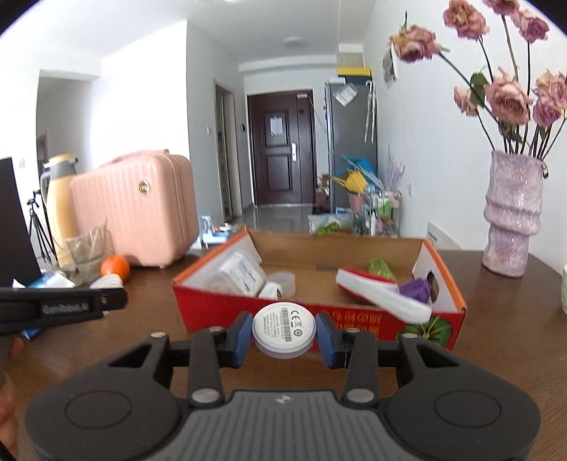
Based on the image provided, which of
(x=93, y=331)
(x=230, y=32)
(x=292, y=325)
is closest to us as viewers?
(x=292, y=325)

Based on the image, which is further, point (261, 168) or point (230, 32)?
point (261, 168)

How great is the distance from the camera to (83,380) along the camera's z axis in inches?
1.95

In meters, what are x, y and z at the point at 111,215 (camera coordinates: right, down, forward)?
(-0.365, -0.086, 0.468)

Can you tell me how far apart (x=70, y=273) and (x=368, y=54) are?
3476 mm

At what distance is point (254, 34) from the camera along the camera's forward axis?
2.566 meters

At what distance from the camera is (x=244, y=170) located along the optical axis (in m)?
4.227

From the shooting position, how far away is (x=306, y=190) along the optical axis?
4.605 meters

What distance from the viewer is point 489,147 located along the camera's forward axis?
66.4 centimetres

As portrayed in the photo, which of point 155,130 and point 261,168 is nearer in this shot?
point 155,130

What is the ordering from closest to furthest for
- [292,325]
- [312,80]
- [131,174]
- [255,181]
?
[292,325]
[131,174]
[312,80]
[255,181]

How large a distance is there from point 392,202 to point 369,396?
1.946 metres

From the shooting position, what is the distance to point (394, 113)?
1800 mm

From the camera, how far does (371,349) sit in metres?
0.080

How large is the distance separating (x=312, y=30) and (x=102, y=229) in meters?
3.567

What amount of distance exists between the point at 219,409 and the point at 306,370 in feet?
0.722

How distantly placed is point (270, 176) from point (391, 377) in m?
4.663

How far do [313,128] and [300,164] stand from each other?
2.263ft

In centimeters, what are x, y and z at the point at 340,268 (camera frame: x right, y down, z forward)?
(10.0, 2.1, 46.2)

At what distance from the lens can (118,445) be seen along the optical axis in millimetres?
33

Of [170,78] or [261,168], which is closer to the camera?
[170,78]

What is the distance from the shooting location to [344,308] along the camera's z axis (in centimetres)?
23.5

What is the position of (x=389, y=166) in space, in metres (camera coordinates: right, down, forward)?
(0.951, -0.810, 2.165)
